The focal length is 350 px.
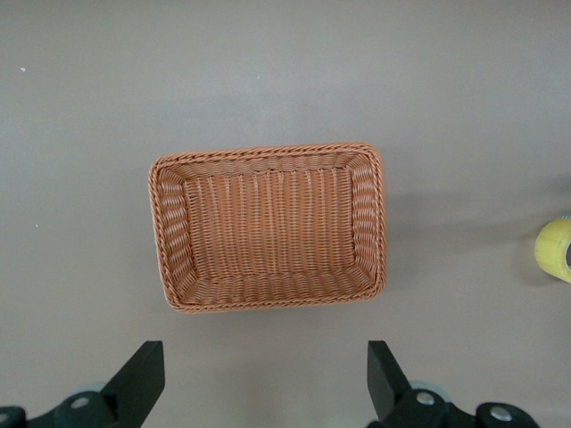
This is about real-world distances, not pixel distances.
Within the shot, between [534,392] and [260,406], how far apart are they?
1.652 ft

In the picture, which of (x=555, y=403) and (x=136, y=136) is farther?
(x=555, y=403)

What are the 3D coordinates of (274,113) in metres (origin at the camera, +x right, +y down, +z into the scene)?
(-0.022, -0.165, 0.547)

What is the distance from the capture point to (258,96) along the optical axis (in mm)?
543

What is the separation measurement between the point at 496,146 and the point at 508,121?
0.04 meters

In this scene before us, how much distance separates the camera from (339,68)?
1.768 ft

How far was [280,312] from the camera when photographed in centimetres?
59.5

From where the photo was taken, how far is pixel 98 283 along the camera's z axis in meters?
0.58

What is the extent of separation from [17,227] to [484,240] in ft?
2.56

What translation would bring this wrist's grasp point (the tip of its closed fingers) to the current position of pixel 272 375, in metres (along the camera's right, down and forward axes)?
(-0.018, 0.218, 0.447)

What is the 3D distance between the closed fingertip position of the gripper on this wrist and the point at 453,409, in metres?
0.09

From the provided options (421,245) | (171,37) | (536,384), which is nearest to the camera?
(171,37)

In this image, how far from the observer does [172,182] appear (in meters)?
0.53

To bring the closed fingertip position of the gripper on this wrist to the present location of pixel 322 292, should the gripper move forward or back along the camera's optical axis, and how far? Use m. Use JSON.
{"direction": "forward", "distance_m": 0.375}

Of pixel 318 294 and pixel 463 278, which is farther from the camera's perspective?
pixel 463 278

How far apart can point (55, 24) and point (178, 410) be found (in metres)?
0.67

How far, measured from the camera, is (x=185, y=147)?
55.3cm

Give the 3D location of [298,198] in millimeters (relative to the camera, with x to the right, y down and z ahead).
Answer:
(17, -32, 568)

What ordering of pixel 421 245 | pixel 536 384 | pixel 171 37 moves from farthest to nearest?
1. pixel 536 384
2. pixel 421 245
3. pixel 171 37

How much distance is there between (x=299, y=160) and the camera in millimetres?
536

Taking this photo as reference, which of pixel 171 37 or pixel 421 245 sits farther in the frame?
pixel 421 245

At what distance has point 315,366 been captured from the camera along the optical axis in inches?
24.04

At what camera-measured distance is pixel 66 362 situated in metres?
0.60

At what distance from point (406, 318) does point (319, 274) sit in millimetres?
176

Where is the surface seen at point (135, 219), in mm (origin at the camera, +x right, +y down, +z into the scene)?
(-252, 3, 567)

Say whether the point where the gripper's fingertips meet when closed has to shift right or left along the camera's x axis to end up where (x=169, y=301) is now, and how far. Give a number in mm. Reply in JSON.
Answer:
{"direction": "left", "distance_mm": 171}

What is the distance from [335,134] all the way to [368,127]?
56 millimetres
